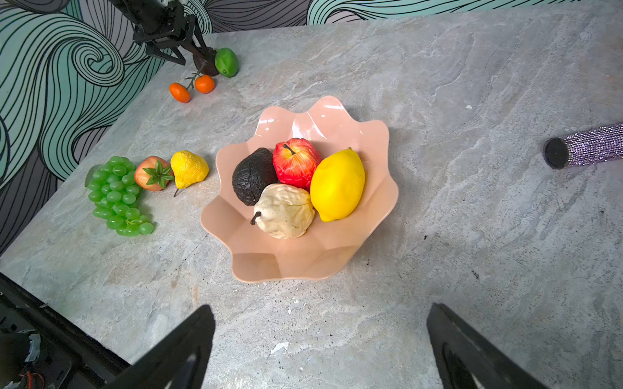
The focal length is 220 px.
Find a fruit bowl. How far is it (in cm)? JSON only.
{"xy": [303, 263], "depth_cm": 24.4}
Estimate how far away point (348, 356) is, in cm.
23.1
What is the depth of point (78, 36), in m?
0.52
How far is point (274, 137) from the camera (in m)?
0.35
